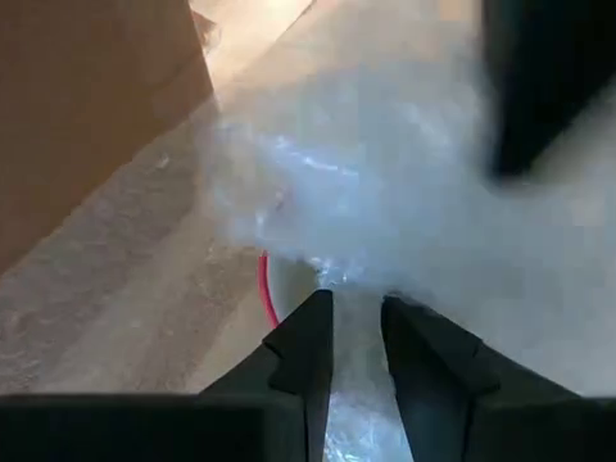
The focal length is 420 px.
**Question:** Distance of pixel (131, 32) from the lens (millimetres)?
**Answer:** about 164 millimetres

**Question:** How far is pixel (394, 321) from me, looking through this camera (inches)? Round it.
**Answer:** about 4 inches

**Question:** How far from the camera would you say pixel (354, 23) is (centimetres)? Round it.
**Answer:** about 28 centimetres

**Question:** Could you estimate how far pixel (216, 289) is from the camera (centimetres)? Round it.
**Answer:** about 23 centimetres

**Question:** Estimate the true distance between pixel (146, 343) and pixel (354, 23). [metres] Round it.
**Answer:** about 0.24 metres

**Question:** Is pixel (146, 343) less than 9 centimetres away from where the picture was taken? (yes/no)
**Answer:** no

